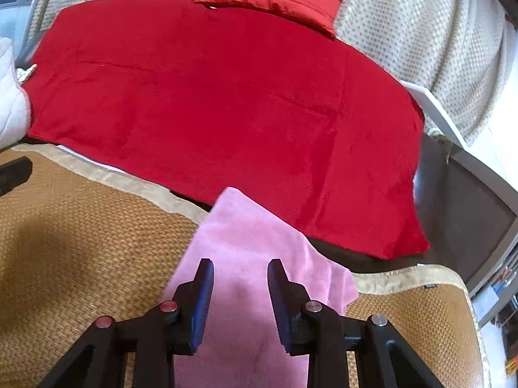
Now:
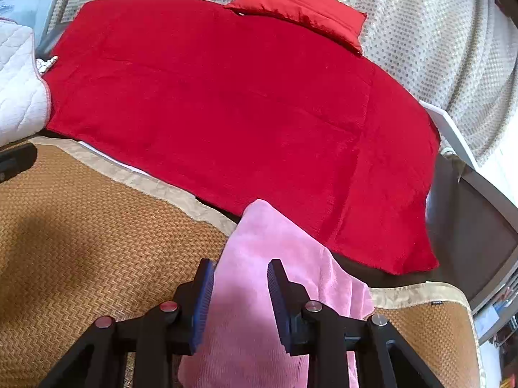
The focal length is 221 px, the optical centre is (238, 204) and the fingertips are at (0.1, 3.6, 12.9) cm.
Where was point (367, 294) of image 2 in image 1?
[350, 280]
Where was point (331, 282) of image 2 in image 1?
[306, 268]
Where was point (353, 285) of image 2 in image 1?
[333, 271]
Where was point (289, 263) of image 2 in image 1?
[258, 250]
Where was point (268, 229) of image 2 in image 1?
[236, 216]
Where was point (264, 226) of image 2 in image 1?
[232, 213]
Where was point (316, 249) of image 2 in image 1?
[289, 234]
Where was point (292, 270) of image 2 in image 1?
[262, 257]
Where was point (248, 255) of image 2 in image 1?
[214, 243]
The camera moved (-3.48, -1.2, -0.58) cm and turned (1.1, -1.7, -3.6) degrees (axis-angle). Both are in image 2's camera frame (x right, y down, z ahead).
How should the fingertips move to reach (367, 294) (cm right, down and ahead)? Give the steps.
In image 1: (350, 280)
Lens distortion: too large to triangulate
Depth by eye ≈ 26.5 cm
Right of the camera ≈ 19.0 cm
Down from the camera ≈ 13.2 cm
From the fingertips = (right, down, depth) − fingertips = (19.0, 13.2, 26.5) − (0.1, 3.6, 12.9) = (18.9, 9.6, 13.6) cm
Is that point where the fingertips would close? no
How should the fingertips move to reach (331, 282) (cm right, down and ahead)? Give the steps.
In image 1: (306, 268)
Lens distortion: too large to triangulate
Depth by eye ≈ 24.9 cm
Right of the camera ≈ 11.8 cm
Down from the camera ≈ 9.9 cm
From the fingertips = (right, down, depth) − fingertips = (11.8, 9.9, 24.9) − (0.1, 3.6, 12.9) = (11.7, 6.3, 12.0) cm
Is that point where the fingertips would close? no
